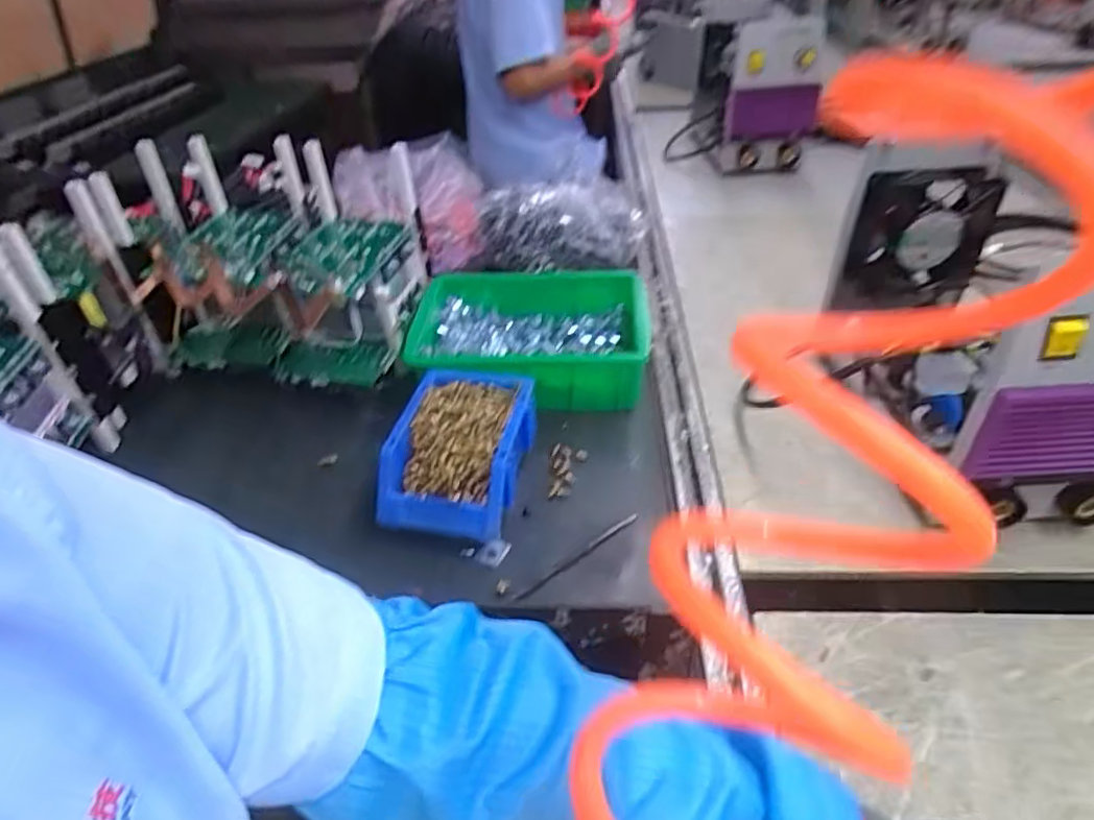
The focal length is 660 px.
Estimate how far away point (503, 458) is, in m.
0.55
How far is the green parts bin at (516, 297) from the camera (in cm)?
72.4
